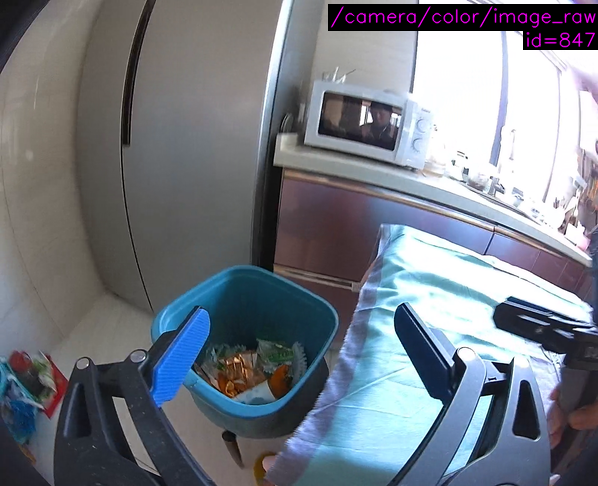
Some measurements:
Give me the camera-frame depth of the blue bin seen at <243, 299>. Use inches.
13.6
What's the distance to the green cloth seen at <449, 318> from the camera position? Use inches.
8.8
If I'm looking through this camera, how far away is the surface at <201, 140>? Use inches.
20.1
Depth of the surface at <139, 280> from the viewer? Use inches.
31.2
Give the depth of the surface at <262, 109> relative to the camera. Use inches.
18.2
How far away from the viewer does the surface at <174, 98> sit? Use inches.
18.2
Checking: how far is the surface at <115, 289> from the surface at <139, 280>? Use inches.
11.1
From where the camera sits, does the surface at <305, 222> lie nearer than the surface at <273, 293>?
nope
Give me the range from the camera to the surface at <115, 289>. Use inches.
34.4
